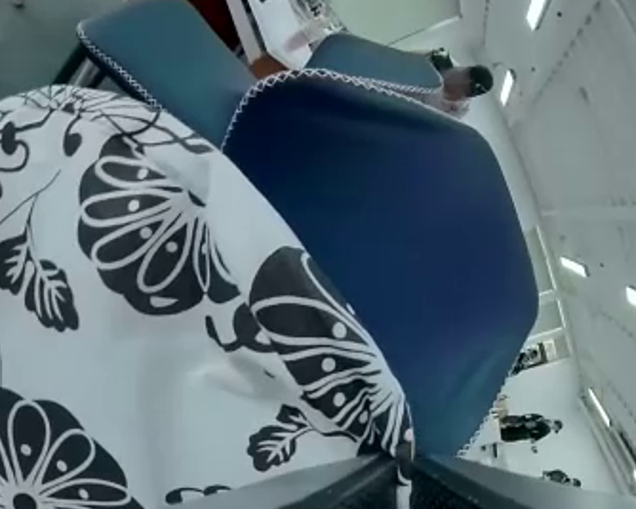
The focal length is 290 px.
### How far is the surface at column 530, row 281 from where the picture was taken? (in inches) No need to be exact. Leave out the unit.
11

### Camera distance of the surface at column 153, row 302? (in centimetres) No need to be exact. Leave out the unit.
14

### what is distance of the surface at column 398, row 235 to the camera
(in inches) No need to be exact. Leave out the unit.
12

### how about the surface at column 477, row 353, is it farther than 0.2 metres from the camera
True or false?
True

